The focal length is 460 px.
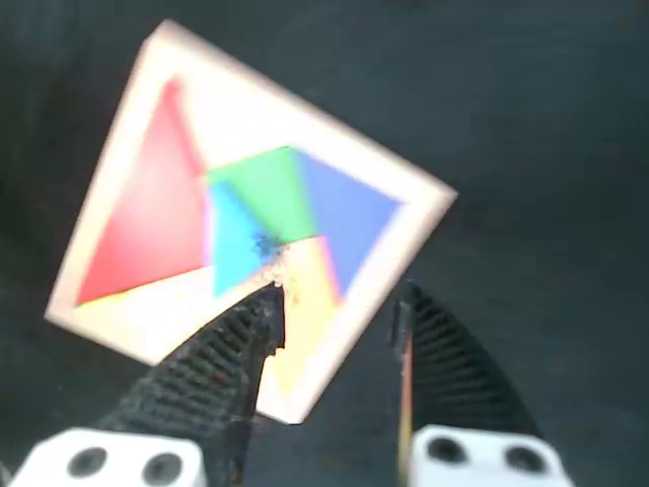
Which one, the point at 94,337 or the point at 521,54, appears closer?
the point at 521,54

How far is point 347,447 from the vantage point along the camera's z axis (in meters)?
0.223

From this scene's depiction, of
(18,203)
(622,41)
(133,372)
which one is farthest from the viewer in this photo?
(133,372)

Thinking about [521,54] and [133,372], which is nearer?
[521,54]

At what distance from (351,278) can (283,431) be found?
87 millimetres

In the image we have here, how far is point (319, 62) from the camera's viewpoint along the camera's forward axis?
168 millimetres

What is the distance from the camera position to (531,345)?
0.203m

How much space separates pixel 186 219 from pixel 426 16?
11.7 centimetres

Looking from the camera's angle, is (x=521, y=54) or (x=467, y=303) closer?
(x=521, y=54)

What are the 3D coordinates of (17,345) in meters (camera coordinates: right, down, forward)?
(-0.137, 0.049, 0.210)

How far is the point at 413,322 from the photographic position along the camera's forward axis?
11.4 cm

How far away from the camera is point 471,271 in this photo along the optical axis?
19.3 centimetres

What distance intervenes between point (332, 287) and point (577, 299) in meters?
0.104

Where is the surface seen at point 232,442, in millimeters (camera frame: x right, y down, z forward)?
(-16, 39, 88)

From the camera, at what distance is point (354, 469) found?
0.226 metres

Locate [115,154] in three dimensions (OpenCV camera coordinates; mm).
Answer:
(-79, -32, 179)

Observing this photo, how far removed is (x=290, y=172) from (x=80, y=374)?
138mm

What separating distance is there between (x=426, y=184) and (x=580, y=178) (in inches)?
2.33

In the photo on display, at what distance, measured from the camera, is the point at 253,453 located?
0.226 m

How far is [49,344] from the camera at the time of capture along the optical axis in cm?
20.9

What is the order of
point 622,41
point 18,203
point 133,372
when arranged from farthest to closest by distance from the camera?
point 133,372, point 18,203, point 622,41

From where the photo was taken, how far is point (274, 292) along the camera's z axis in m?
0.128
